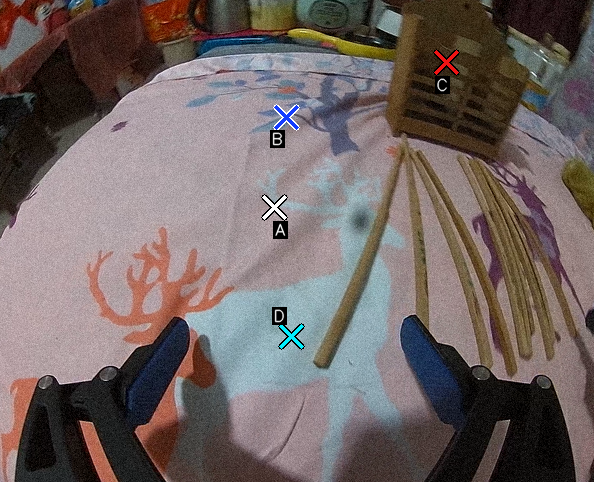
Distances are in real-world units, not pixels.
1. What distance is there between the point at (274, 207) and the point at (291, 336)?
8.5 cm
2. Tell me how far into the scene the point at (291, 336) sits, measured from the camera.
Its depth is about 12.3 cm.
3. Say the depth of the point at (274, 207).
17.2 cm or so.
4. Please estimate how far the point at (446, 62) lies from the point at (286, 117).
~17.4 cm
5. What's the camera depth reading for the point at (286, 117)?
24.4 cm or so.
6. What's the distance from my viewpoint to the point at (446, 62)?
Estimated at 17.4 cm.
